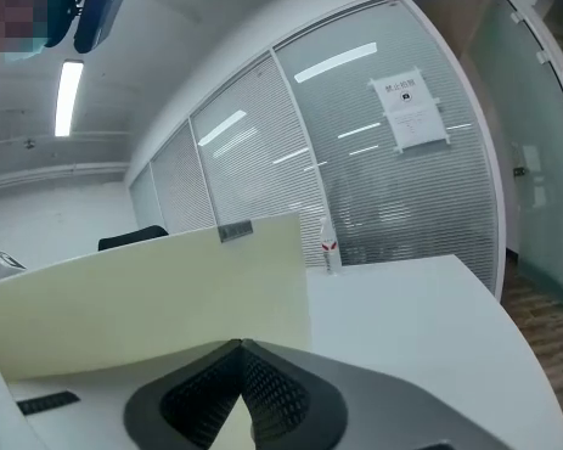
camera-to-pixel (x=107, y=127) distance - 2.13 metres
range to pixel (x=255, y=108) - 1.39 metres
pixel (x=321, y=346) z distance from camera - 0.32 metres
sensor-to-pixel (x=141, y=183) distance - 2.41 metres
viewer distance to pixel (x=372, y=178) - 1.11 metres
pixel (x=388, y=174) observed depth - 1.07 metres
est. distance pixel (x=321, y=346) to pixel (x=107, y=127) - 3.94 metres
